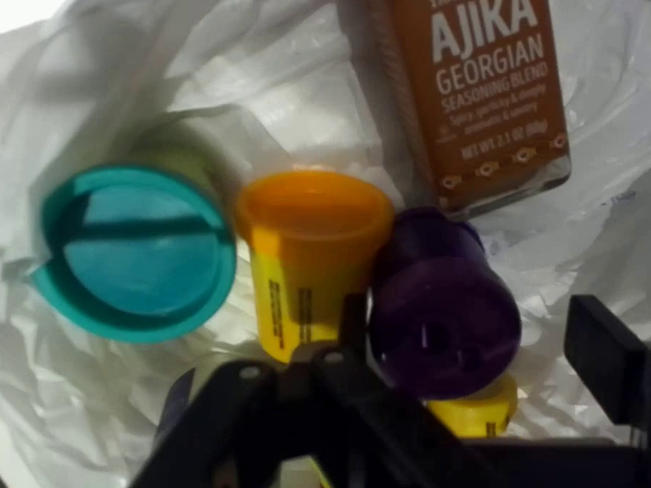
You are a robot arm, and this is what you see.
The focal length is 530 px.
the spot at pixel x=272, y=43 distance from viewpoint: 16 cm.
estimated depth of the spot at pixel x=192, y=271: 15 cm.
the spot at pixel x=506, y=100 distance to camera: 14 cm.
